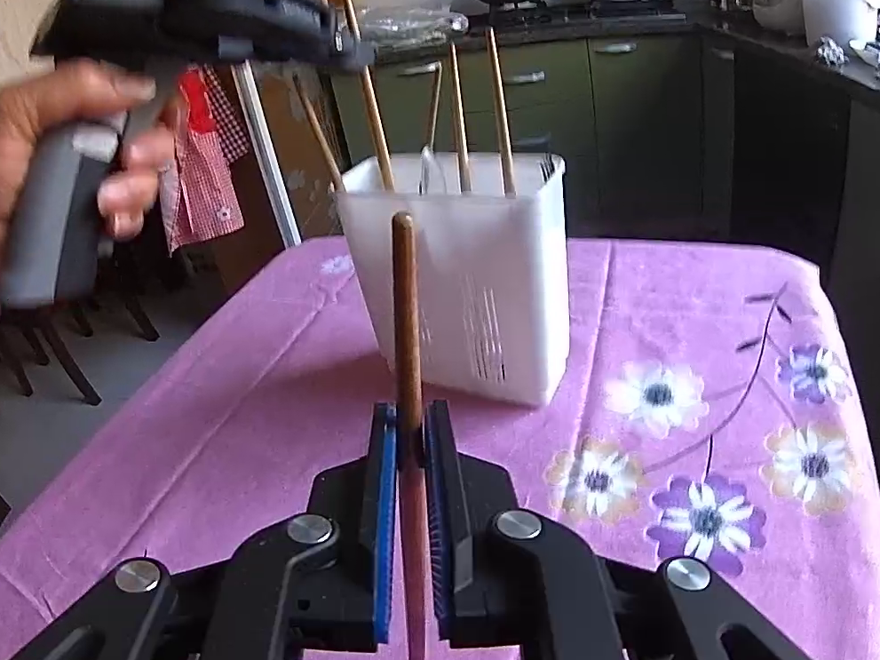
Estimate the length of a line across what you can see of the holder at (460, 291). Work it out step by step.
Real size ≈ 16.8 cm
Edge pixels: (449, 152), (457, 391)
Apparent size = √((457 − 449)² + (391 − 152)²) = 239 px
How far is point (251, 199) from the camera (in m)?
1.419
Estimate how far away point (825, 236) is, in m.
0.934
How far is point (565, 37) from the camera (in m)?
1.585
